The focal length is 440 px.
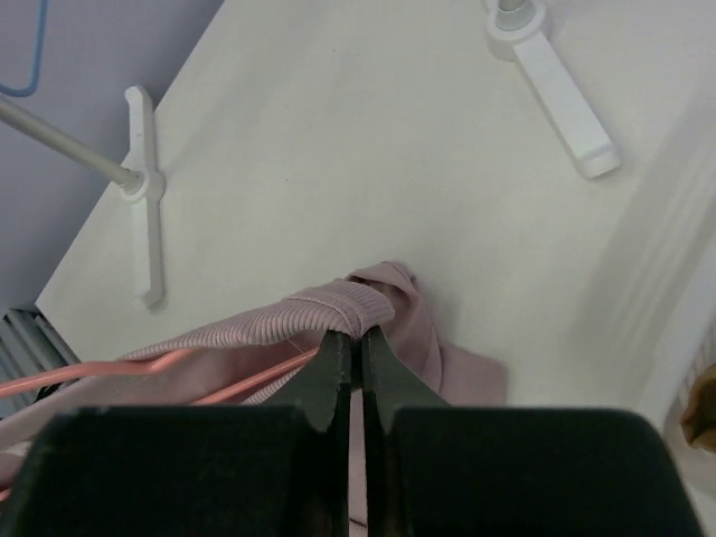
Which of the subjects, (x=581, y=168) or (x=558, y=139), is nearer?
(x=581, y=168)

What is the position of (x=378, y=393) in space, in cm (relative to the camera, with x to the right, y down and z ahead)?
(0.3, 2.3, 8.5)

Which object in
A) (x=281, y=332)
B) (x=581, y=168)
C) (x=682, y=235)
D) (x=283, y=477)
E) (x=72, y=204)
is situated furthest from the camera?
(x=72, y=204)

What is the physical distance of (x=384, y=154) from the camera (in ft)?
1.545

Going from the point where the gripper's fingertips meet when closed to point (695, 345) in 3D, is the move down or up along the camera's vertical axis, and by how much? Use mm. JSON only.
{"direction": "down", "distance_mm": 32}

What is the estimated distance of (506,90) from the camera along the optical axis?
0.433 meters

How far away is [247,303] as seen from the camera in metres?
0.489

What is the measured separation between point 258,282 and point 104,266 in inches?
11.05

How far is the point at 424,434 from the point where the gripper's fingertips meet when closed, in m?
0.117

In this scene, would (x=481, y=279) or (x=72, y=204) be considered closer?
(x=481, y=279)

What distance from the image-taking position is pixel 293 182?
513mm

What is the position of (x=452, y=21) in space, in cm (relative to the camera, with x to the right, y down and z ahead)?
(10.1, -28.1, 48.5)

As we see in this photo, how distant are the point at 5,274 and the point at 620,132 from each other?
2.712ft

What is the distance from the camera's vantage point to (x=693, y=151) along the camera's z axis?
0.347m

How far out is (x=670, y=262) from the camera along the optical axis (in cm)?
33.1

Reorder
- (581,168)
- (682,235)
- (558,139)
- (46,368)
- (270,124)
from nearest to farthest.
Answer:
1. (682,235)
2. (581,168)
3. (558,139)
4. (270,124)
5. (46,368)

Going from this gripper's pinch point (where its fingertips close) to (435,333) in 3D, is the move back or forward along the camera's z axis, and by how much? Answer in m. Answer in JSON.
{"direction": "forward", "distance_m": 0.232}

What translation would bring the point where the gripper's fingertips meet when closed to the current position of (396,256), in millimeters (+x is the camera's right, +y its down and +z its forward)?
(35, -36, 280)

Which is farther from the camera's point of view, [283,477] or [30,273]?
[30,273]

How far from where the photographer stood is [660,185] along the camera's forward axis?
13.78 inches

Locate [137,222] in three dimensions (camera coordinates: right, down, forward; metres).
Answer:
(-0.302, -0.069, 0.583)

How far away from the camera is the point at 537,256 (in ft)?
1.226

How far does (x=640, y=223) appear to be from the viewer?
1.142 ft

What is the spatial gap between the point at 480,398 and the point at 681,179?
0.237 meters

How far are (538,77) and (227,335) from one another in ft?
1.262

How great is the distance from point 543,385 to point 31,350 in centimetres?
69.1

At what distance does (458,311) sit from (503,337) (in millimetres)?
45
